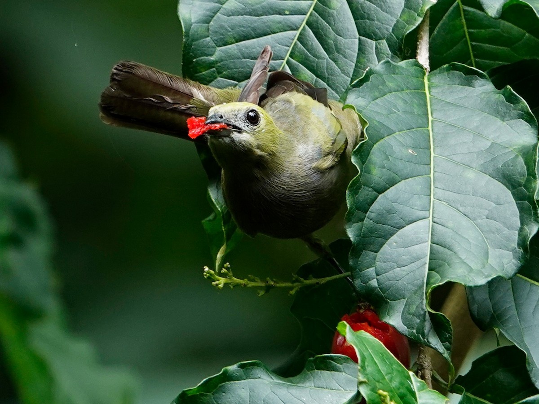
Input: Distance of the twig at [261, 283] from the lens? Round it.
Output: 42 cm
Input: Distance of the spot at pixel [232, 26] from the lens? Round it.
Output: 43 cm
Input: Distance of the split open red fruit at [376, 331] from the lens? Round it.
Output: 39 cm
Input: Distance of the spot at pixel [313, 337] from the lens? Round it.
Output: 44 cm
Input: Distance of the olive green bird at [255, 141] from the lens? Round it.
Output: 45 cm
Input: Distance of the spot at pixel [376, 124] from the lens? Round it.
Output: 38 cm
